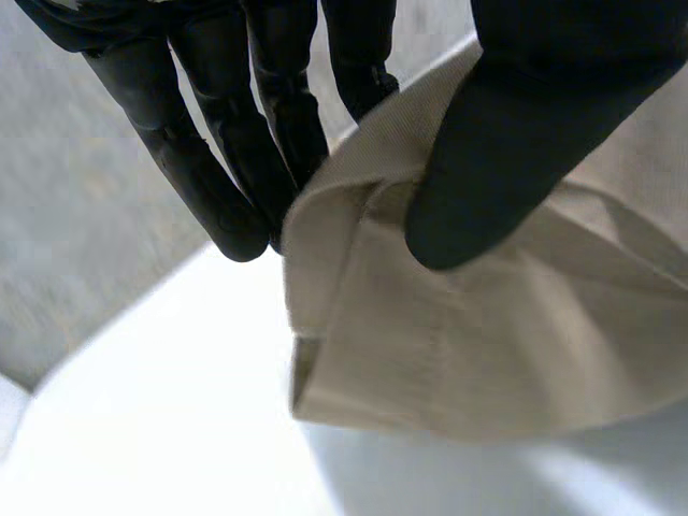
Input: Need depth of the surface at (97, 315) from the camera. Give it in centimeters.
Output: 58 centimeters
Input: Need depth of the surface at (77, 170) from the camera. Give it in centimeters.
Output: 52 centimeters
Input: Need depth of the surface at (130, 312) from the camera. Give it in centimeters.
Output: 57 centimeters
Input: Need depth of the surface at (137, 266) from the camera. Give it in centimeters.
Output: 58 centimeters
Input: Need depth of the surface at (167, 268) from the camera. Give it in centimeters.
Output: 59 centimeters
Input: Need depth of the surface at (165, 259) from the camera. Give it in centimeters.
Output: 59 centimeters
